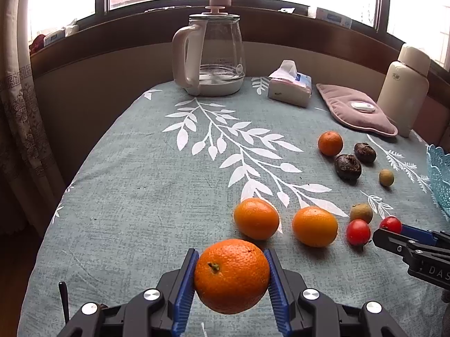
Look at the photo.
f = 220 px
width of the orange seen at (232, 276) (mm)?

38 mm

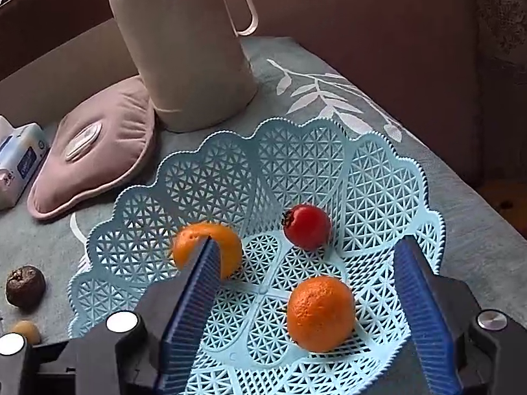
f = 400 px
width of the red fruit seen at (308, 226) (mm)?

34 mm

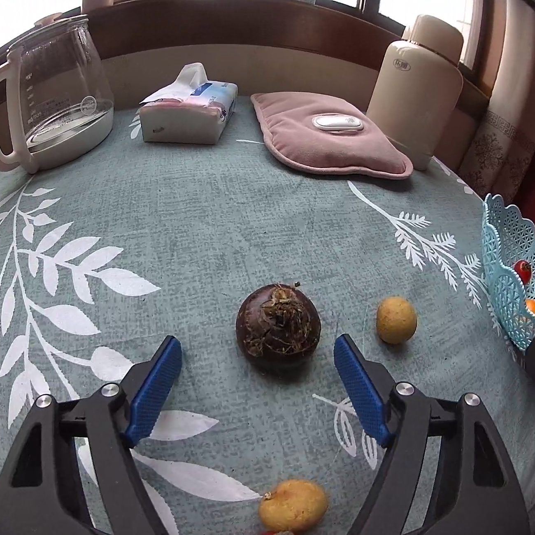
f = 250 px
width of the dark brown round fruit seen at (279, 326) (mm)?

41 mm

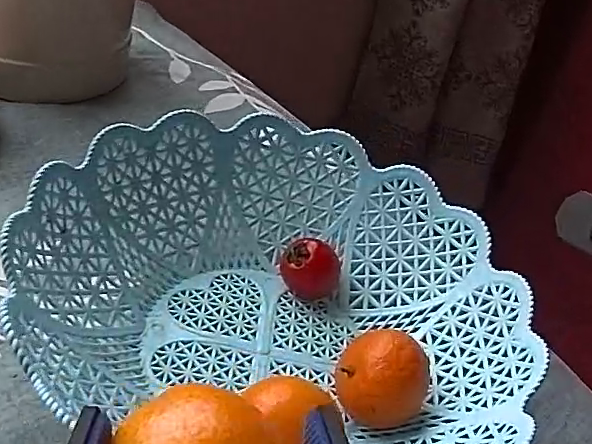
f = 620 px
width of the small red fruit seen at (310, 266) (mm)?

30 mm

